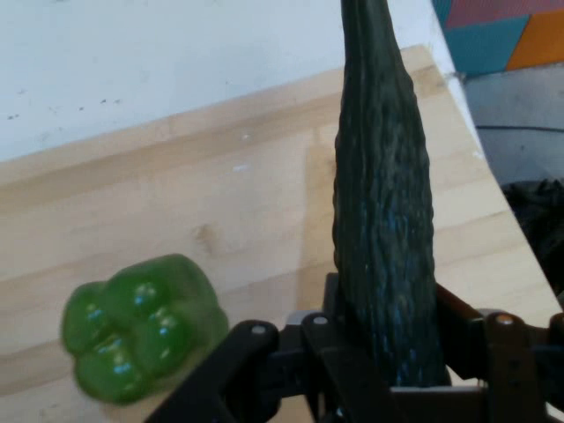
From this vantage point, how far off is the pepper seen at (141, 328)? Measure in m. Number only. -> 0.244
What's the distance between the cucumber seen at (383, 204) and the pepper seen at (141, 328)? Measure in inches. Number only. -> 5.7
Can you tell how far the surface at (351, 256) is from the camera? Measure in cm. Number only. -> 15.3
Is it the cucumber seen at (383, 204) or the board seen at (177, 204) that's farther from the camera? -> board
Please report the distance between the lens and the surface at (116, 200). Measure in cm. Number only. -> 36.3
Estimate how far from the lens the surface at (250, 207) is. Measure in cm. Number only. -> 35.2
